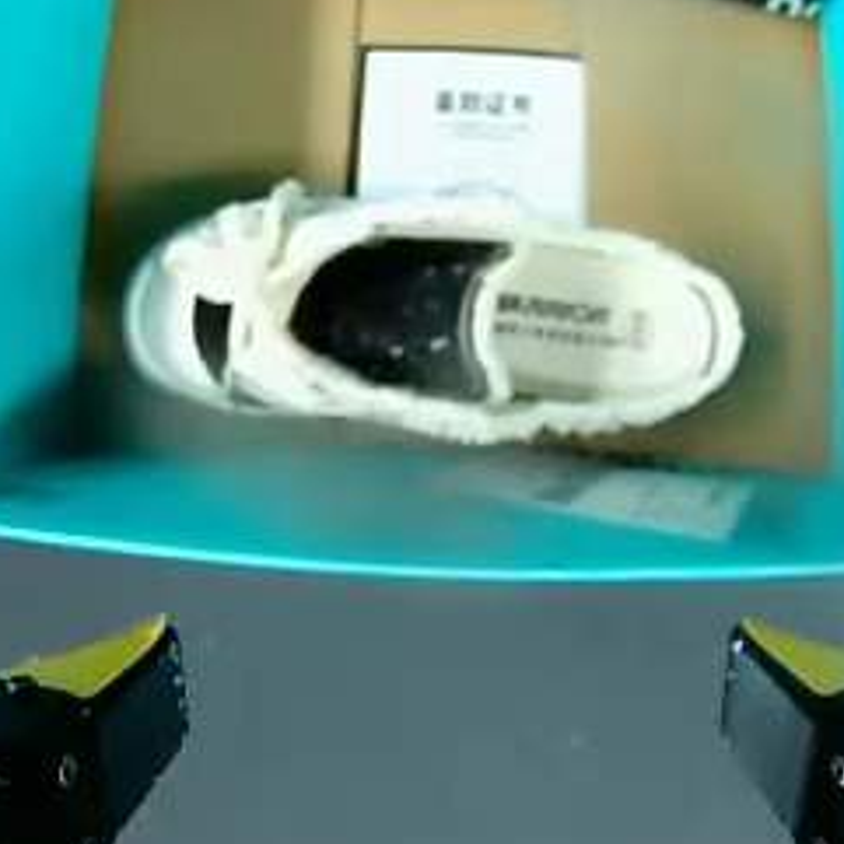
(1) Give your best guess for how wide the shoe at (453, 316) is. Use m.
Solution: That'd be about 0.087 meters.
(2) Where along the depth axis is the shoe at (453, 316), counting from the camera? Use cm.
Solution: 25.7 centimeters or so.
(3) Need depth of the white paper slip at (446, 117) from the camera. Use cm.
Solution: Close to 34.6 centimeters.
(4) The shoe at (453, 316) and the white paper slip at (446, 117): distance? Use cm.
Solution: Estimated: 13.8 centimeters.
